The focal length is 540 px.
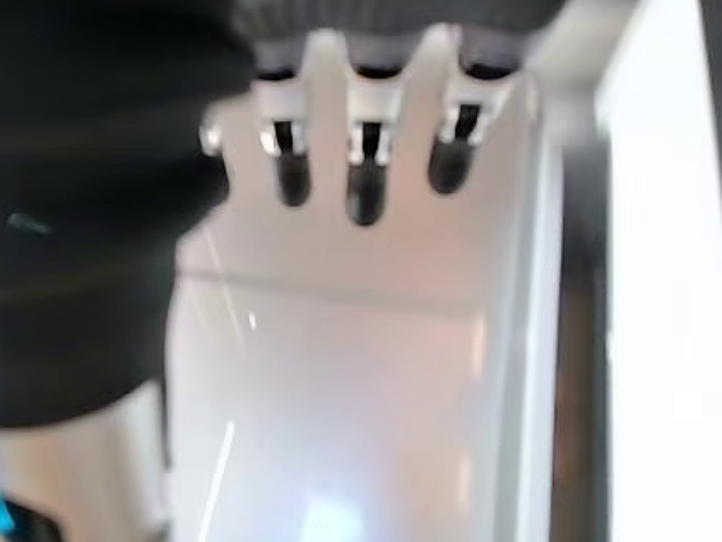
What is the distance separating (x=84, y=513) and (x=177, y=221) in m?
0.05

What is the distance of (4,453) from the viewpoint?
64 mm

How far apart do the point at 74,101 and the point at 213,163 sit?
17 mm

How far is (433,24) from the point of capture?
2.87 inches

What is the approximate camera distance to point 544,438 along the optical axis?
68.2cm

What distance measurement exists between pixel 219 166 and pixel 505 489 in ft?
2.20

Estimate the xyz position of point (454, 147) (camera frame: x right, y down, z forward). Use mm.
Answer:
(28, -37, 178)

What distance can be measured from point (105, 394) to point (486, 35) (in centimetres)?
7.8

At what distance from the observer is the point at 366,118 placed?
0.17 meters

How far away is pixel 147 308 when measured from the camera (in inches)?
2.53

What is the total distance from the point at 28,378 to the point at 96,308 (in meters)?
0.01

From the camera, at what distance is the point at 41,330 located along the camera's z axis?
0.190 feet

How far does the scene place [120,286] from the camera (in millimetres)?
60

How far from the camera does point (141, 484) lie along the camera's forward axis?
76mm

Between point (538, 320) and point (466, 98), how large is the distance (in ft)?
2.19

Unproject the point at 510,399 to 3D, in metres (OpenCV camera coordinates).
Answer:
(0.190, 0.165, 0.705)

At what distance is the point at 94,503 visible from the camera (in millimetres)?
72

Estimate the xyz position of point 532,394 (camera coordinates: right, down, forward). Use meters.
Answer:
(0.219, 0.160, 0.714)
